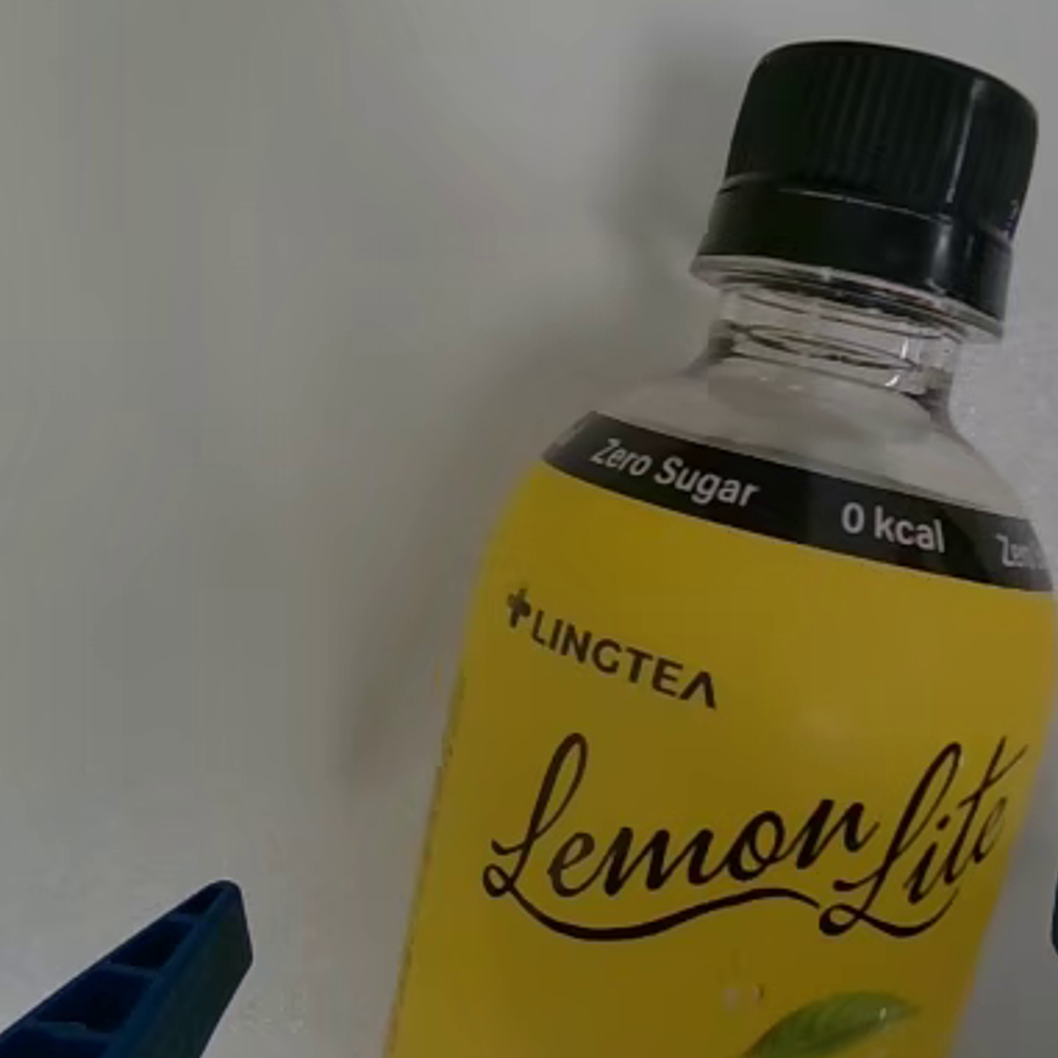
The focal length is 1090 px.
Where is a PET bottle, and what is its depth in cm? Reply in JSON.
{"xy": [726, 867], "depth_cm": 9.3}
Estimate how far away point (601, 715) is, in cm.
9.5
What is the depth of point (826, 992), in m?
0.096
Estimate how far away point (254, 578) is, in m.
0.148
